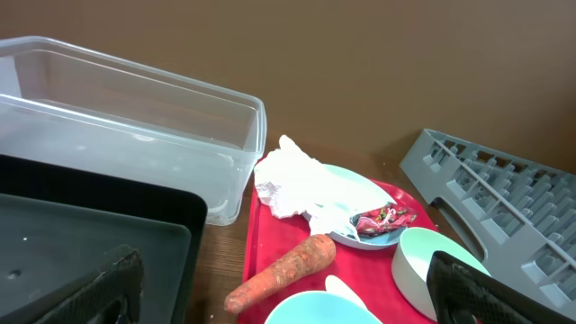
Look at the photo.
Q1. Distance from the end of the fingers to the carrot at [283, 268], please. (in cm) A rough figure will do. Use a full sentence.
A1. The separation between the fingertips and the carrot at [283, 268] measures 19 centimetres.

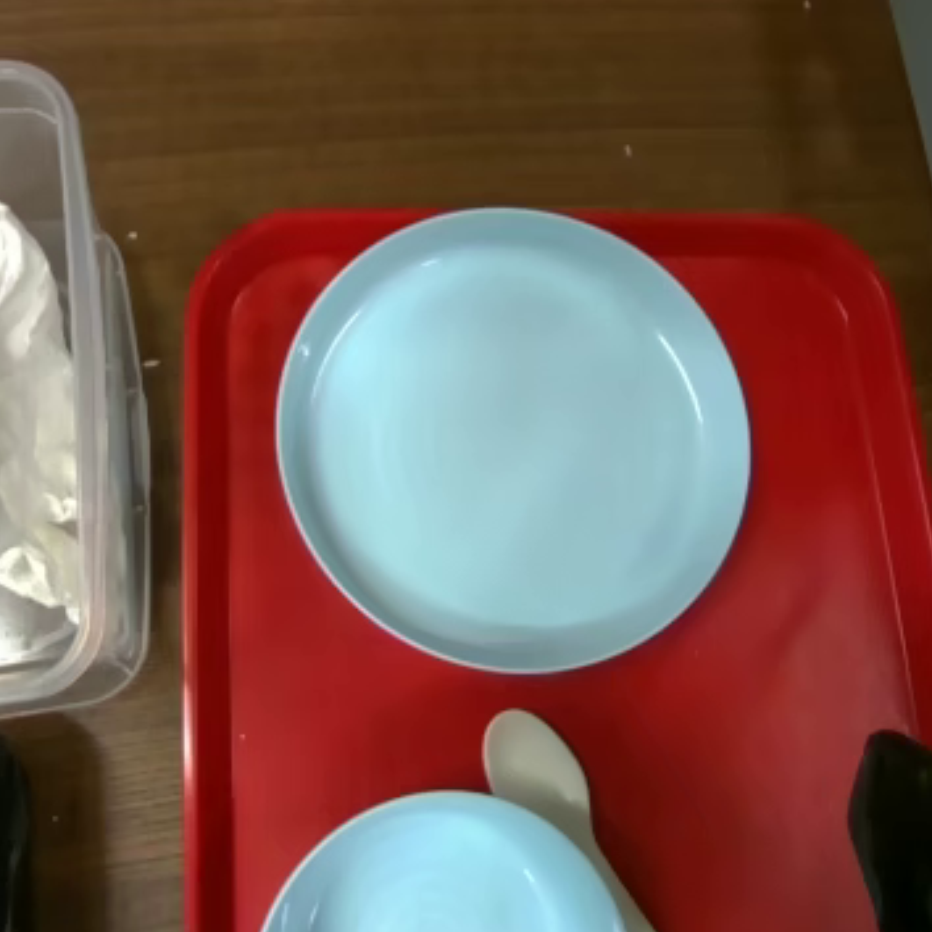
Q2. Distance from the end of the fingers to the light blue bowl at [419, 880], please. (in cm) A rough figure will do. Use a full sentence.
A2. The separation between the fingertips and the light blue bowl at [419, 880] measures 23 centimetres.

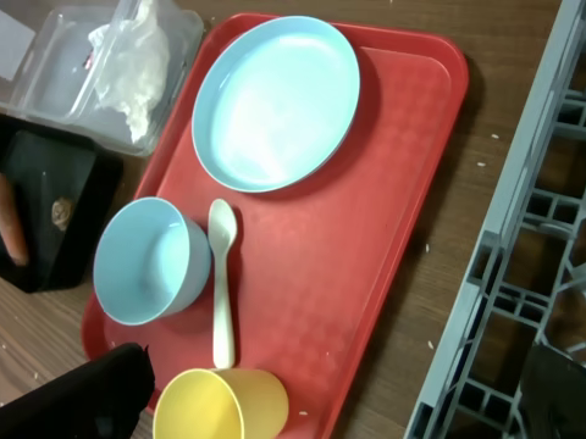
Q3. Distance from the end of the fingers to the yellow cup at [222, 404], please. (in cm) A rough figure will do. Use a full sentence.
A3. The separation between the fingertips and the yellow cup at [222, 404] measures 27 centimetres.

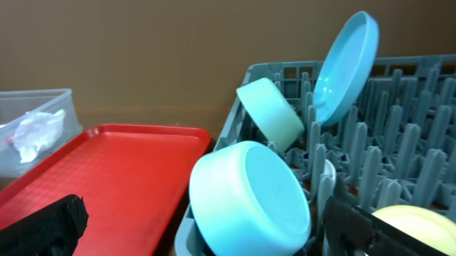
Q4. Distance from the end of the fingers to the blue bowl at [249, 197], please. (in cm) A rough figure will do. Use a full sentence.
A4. The separation between the fingertips and the blue bowl at [249, 197] measures 10 centimetres.

